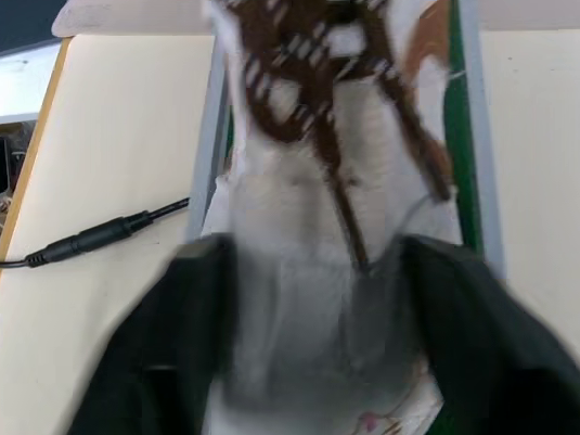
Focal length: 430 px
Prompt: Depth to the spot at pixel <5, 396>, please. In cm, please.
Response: 19.2

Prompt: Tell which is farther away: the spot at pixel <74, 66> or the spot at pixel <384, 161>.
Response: spot at pixel <74, 66>

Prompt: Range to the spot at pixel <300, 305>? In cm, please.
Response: 8.6

